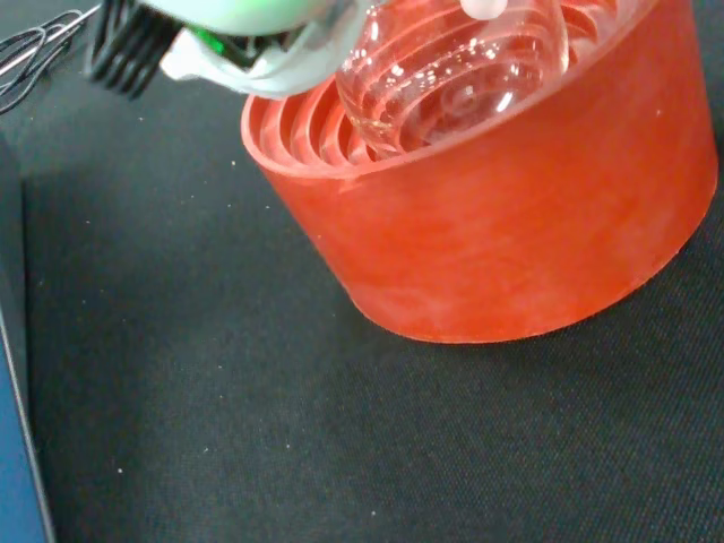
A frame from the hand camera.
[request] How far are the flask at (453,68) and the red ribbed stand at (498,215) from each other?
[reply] 4.5 centimetres
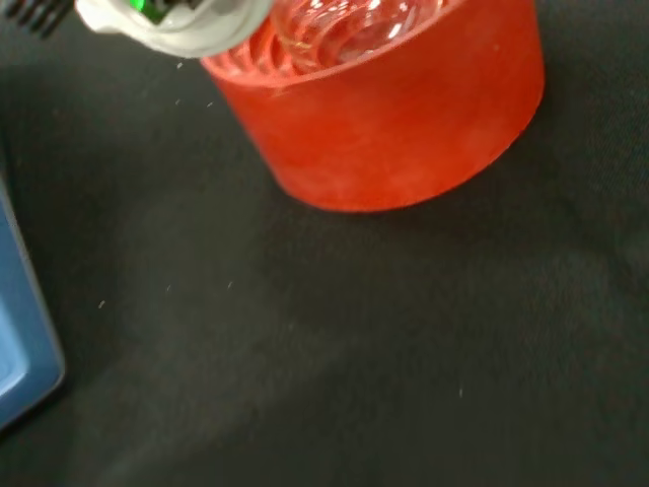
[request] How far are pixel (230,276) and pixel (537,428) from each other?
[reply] 9.9 centimetres
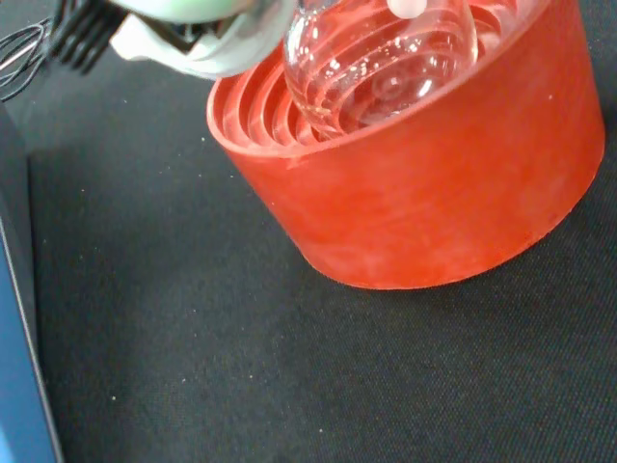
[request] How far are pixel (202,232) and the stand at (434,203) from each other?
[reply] 10.6 centimetres
